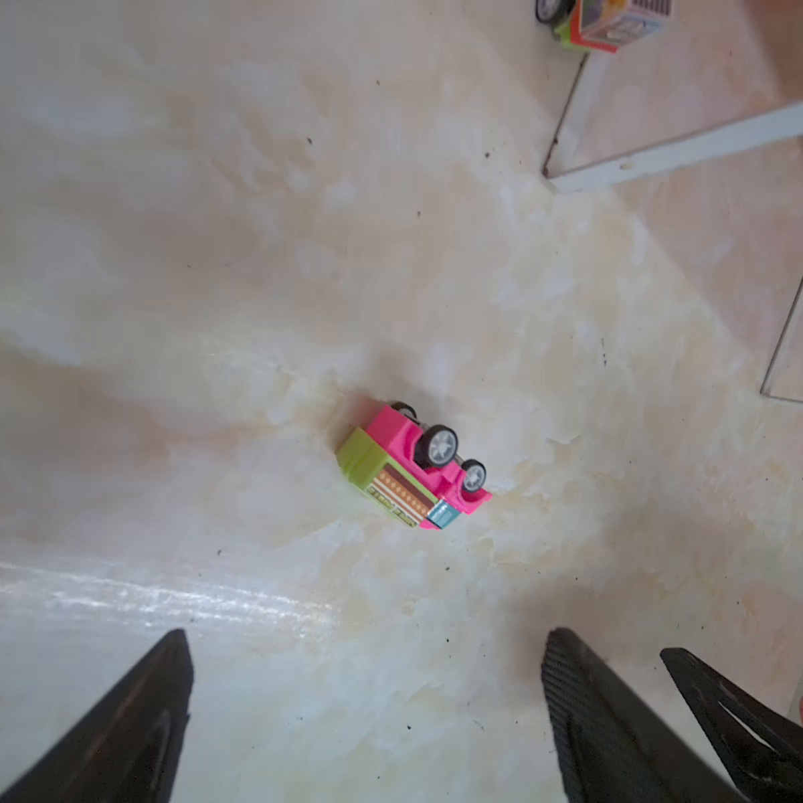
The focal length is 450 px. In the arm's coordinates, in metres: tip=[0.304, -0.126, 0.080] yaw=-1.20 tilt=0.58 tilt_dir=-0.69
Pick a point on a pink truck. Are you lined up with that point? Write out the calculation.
Pink truck: at (412, 469)
Spot straight below the gripper: (263, 515)
Error right in the image ≈ 0.044 m
Error up in the image ≈ 0.016 m
Image right, in the arm's axes = (cos(yaw), sin(yaw)) = (cos(-1.20), sin(-1.20)) = (0.362, -0.932)
Image up, in the arm's axes = (-sin(yaw), cos(yaw)) = (0.932, 0.362)
Move = error right · image right + error up · image up = 0.044 · (0.362, -0.932) + 0.016 · (0.932, 0.362) = (0.031, -0.035) m
New position = tip + move = (0.304, -0.126) + (0.031, -0.035) = (0.335, -0.161) m
Length of the move = √(0.031² + (-0.035)²) = 0.047 m
Lined up (within 0.02 m)? 0.047 ≥ 0.02, so no
